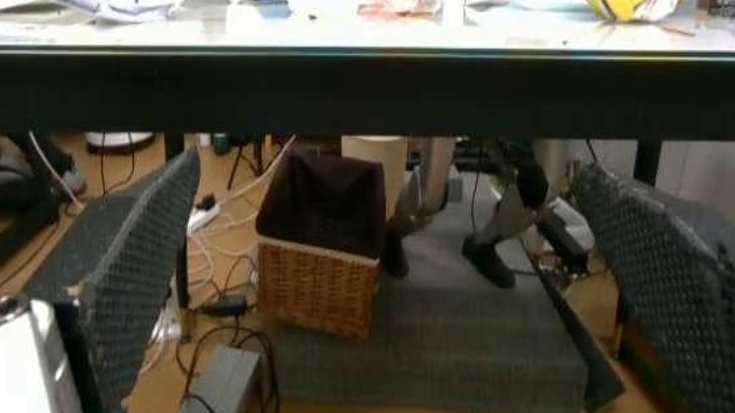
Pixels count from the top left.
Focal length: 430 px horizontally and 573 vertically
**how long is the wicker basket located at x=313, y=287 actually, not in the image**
289 millimeters

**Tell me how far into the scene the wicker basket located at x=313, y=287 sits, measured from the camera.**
1072 millimeters

